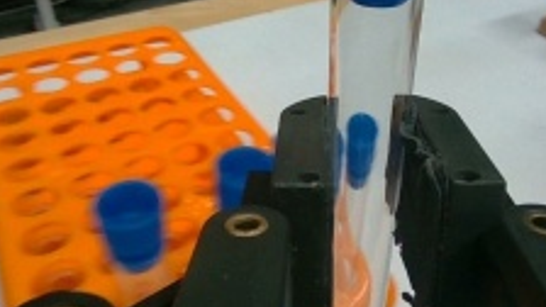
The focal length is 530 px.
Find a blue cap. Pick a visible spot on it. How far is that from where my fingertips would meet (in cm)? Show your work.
Where the fingertips would meet: at (359, 160), depth: about 11.4 cm
Blue cap: at (130, 208), depth: about 12.8 cm
Forward = object depth - fingertip depth = 12.8 - 11.4 = 1.4 cm
Right of the fingertips: about -5.4 cm
Down from the fingertips: about 1.3 cm
Straight-line distance = sqrt(forward^2 + right^2 + down^2) = sqrt(1.4^2 + (-5.4)^2 + 1.3^2) = 5.7 cm
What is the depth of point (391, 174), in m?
0.09
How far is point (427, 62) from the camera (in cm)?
43.1
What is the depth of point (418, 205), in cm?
8.6
